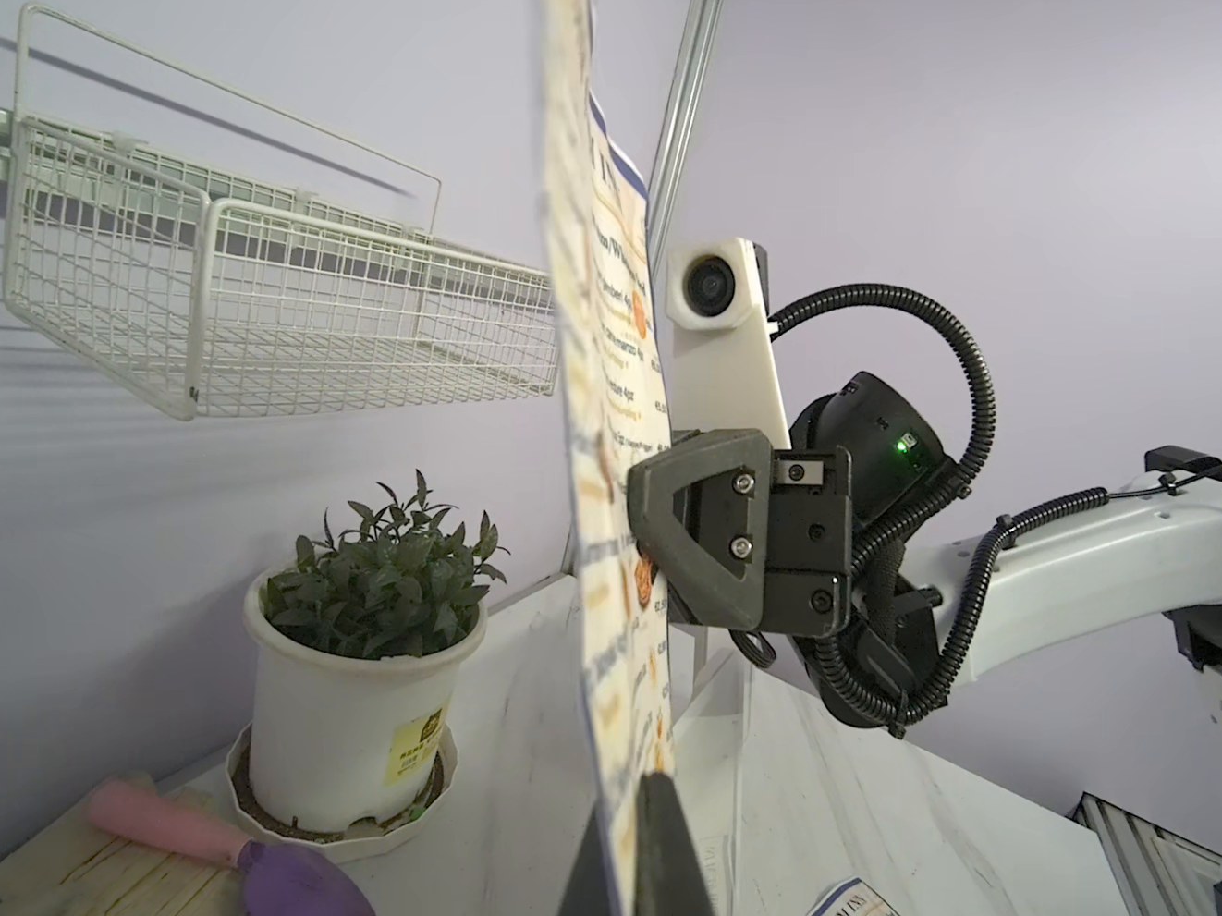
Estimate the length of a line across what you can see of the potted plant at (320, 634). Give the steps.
Physical size ≈ 14.7 cm
Edges: (244, 604), (453, 687)
Apparent size = √((453 - 244)² + (687 - 604)²) = 225 px
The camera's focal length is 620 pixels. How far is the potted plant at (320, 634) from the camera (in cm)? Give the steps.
Depth = focal length × physical size / apparent size = 620 × 14.7 / 225 = 40.5 cm
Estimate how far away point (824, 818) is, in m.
0.600
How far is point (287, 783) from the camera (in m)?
0.426
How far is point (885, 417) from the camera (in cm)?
29.2
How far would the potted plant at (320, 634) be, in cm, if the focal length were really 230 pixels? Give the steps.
Depth = focal length × physical size / apparent size = 230 × 14.7 / 225 = 15.0 cm
